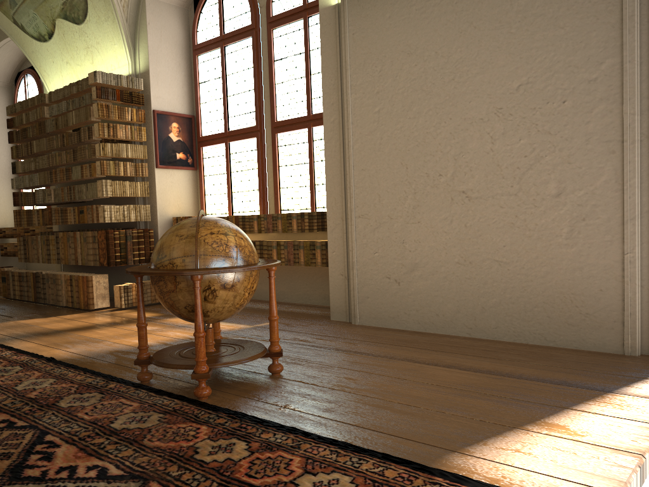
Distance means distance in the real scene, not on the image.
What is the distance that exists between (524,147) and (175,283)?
3.57 metres

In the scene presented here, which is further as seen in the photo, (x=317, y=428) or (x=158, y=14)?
(x=158, y=14)

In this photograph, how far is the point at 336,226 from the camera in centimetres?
724

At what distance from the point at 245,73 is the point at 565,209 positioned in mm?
6038

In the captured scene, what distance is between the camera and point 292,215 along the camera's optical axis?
808 centimetres

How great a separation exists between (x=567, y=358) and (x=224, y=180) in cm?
671

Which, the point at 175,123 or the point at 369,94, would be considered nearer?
the point at 369,94

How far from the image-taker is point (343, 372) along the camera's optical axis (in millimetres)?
4853

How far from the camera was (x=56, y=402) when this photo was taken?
422cm

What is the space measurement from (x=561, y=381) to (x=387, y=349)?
1745mm

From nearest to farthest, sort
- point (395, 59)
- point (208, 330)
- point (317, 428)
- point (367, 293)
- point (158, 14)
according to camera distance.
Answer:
point (317, 428) → point (208, 330) → point (395, 59) → point (367, 293) → point (158, 14)

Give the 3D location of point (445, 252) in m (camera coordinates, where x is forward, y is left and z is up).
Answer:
(6.16, -1.33, 0.03)

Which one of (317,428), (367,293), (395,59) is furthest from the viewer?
(367,293)

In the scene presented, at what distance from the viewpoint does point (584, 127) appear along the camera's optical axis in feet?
16.9

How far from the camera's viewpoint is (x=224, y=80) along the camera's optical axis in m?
9.64

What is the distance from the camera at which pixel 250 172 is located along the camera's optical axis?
950cm

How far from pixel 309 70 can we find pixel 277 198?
202cm

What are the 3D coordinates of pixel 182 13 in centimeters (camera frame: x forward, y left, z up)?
(1016, 256, 436)

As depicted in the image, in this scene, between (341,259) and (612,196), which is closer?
(612,196)

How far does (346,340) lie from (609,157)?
313 centimetres

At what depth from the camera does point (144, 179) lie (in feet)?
32.6

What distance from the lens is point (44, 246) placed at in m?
10.7

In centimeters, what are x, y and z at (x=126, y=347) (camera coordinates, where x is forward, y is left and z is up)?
(620, 219, -102)
